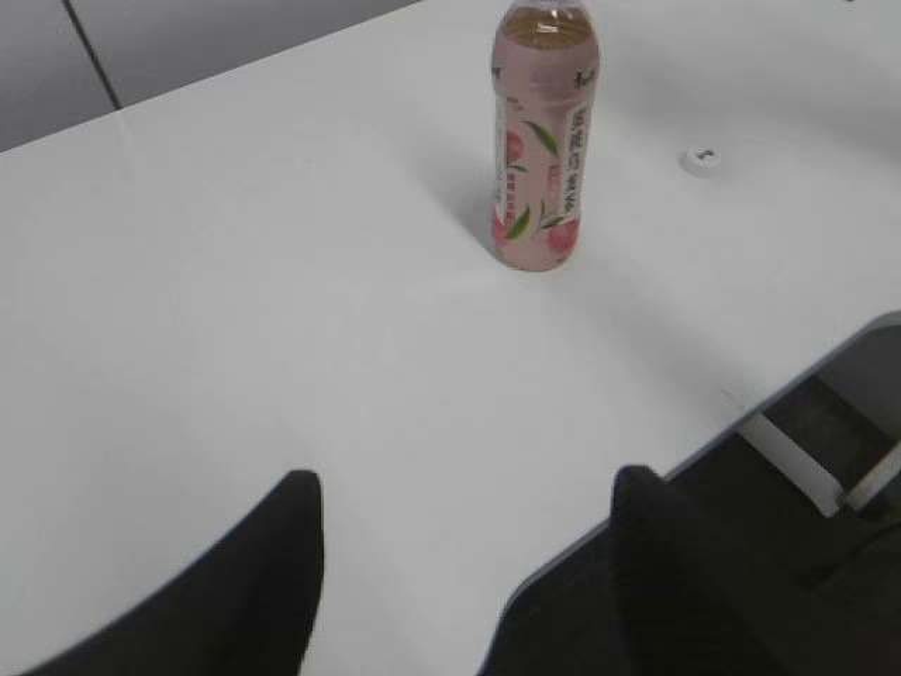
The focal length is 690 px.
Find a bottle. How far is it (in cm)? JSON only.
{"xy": [545, 59], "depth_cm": 38.2}
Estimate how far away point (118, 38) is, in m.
0.71
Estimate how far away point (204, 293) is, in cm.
49.7
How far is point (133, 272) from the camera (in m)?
0.52
